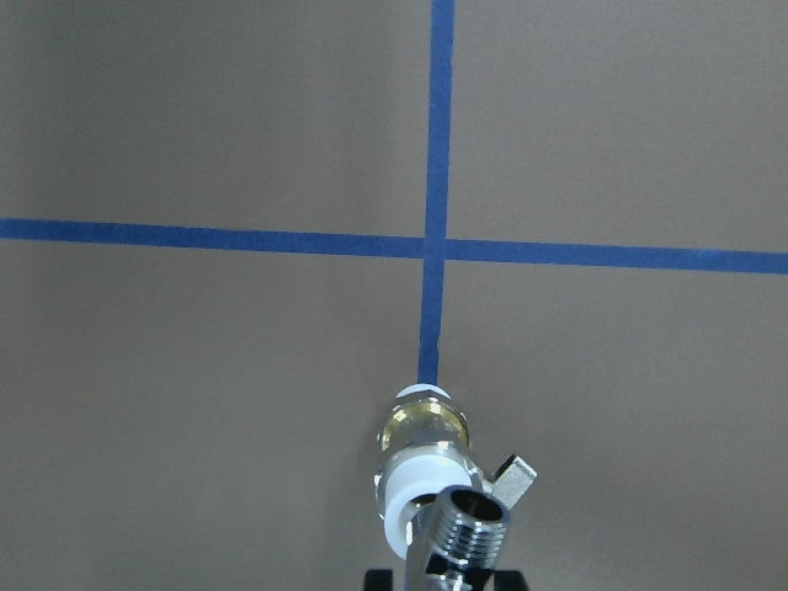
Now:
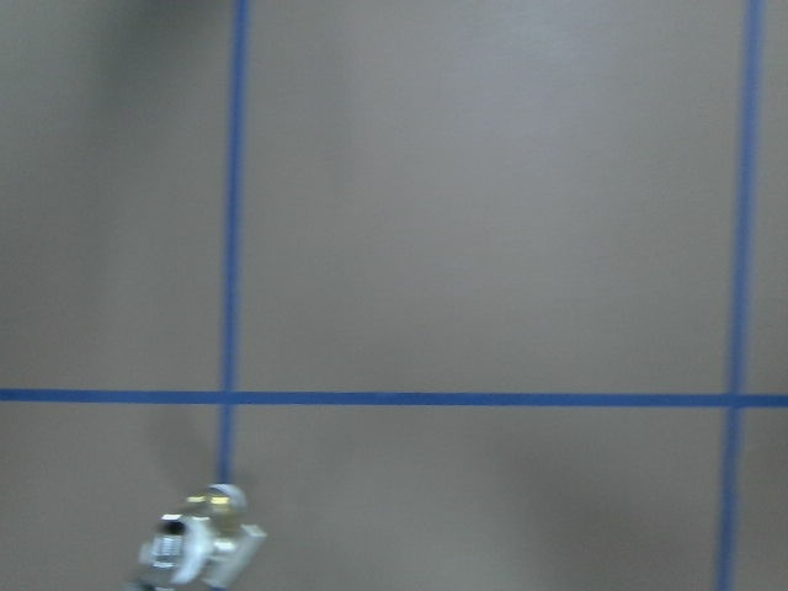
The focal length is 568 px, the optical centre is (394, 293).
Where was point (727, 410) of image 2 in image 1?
out of view
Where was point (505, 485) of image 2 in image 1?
out of view
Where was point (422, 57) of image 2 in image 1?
out of view
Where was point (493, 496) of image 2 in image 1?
out of view
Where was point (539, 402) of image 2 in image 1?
out of view
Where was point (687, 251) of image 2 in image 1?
out of view
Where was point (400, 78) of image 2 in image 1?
out of view
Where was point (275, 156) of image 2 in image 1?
out of view
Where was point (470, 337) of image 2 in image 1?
out of view
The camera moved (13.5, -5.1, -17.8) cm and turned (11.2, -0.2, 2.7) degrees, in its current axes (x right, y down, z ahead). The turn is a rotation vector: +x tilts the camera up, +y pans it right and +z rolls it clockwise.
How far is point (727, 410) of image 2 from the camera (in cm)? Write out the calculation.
Match in image 1: out of view, so can't triangulate
Depth by eye ≈ 43.3 cm
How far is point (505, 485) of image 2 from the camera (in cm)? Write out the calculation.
Match in image 1: out of view, so can't triangulate
Depth by eye ≈ 43.9 cm
